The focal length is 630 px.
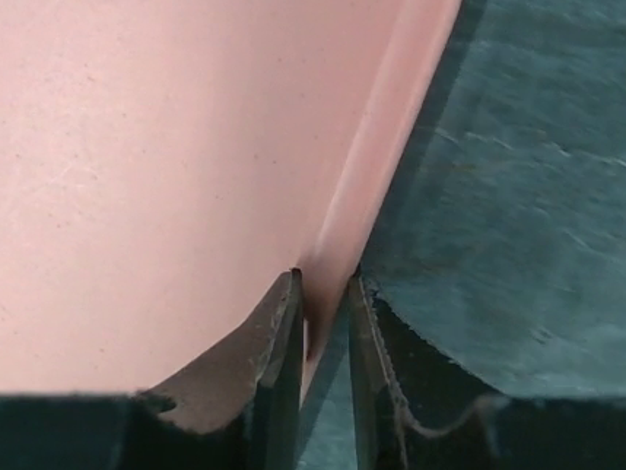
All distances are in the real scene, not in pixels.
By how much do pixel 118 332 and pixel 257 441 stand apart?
0.110 metres

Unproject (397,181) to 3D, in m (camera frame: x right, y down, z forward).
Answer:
(0.020, -0.012, 0.145)

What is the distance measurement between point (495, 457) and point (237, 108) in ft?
0.386

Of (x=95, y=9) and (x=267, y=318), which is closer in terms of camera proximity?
(x=267, y=318)

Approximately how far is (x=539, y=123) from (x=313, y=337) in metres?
0.075

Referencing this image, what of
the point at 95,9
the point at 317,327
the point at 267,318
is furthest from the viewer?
the point at 317,327

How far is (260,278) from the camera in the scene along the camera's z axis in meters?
0.156

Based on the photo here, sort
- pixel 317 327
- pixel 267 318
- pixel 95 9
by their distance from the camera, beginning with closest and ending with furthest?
1. pixel 267 318
2. pixel 95 9
3. pixel 317 327

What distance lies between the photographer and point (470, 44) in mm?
133

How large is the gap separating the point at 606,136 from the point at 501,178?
2.4cm

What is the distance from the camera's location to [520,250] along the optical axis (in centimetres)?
14.8

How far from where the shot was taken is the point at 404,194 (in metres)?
0.146

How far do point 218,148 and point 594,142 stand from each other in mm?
85

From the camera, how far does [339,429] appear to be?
0.560 feet

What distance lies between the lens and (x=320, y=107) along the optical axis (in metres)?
0.140

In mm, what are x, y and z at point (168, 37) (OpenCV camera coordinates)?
(-31, -43, 137)

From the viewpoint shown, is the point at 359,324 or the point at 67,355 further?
the point at 67,355

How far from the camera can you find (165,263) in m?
0.156

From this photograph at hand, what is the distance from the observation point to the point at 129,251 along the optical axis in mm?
156

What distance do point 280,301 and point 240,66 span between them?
0.177 ft

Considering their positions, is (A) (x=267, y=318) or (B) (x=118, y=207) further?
(B) (x=118, y=207)

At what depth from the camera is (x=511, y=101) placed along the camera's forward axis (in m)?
0.136

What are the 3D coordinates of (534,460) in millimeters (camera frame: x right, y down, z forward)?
(11, 12, 32)
